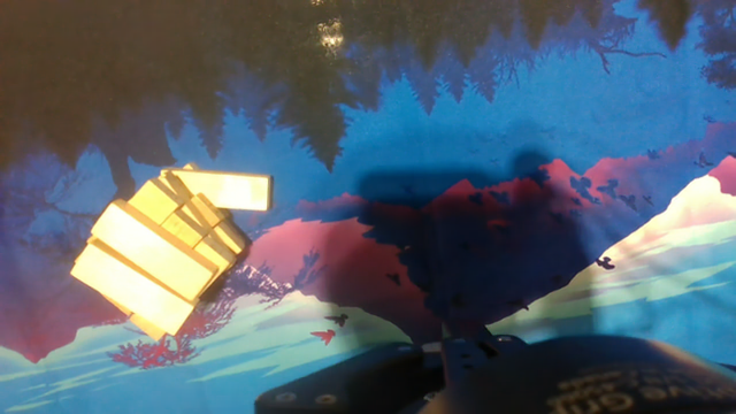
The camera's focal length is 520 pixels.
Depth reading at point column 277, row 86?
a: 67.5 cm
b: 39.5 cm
b
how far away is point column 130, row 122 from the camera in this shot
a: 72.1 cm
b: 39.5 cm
b
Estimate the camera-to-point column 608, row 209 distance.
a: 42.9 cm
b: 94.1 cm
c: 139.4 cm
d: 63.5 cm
a
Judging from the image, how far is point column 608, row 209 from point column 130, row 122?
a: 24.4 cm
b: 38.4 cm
b
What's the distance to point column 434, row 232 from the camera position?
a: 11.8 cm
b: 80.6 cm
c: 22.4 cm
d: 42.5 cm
d
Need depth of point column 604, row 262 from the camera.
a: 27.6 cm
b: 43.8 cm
b
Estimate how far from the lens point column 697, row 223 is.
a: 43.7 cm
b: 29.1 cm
a
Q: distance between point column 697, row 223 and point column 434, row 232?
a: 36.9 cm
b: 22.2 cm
b
